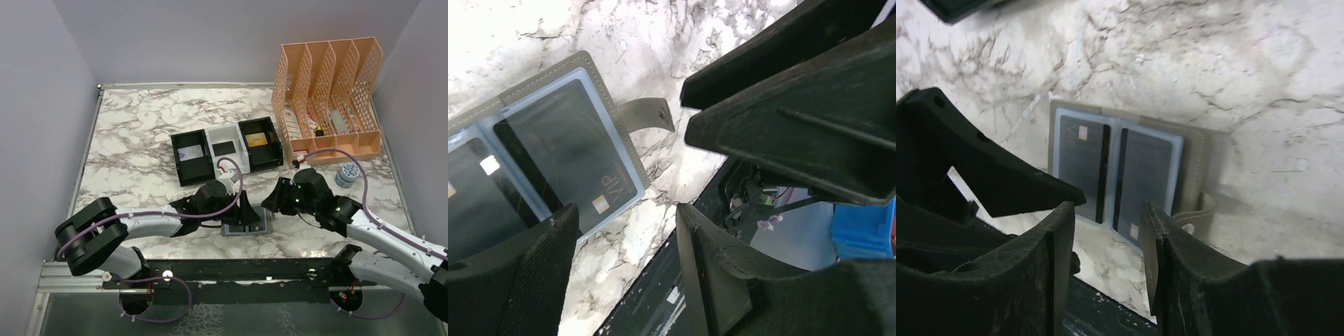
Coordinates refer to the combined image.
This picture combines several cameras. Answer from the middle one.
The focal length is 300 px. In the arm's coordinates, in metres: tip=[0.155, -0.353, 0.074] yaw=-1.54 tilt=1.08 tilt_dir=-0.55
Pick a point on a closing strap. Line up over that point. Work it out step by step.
Closing strap: at (647, 112)
Spot straight below the gripper: (571, 199)
Offset right in the image ~ 0.045 m
Offset up in the image ~ 0.055 m
Image right, in the arm's axes = (cos(yaw), sin(yaw)) = (cos(-1.54), sin(-1.54)) = (0.031, -1.000)
Image up, in the arm's axes = (-sin(yaw), cos(yaw)) = (1.000, 0.031)
Move = offset right * image right + offset up * image up = 0.045 * (0.031, -1.000) + 0.055 * (1.000, 0.031) = (0.056, -0.043) m
Goal = tip + move = (0.155, -0.353) + (0.056, -0.043) = (0.211, -0.396) m
Distance to move = sqrt(0.056**2 + (-0.043)**2) = 0.071 m
Lined up before the move (within 0.02 m)? 0.071 >= 0.02, so no
